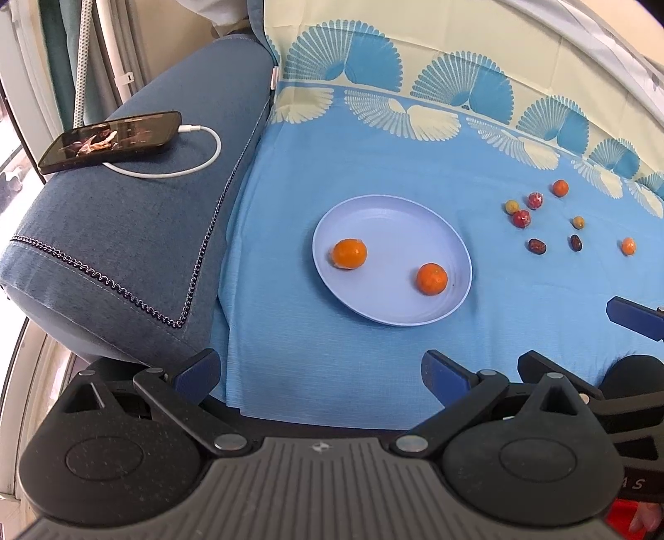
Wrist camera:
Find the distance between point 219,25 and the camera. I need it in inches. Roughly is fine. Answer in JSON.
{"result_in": 20}

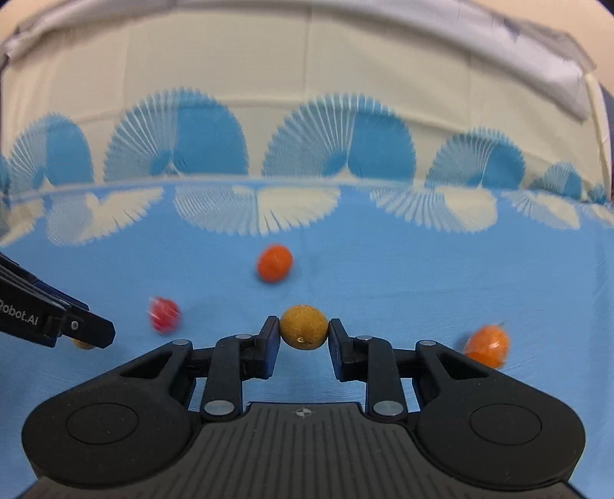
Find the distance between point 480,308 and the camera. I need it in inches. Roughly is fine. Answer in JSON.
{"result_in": 10}

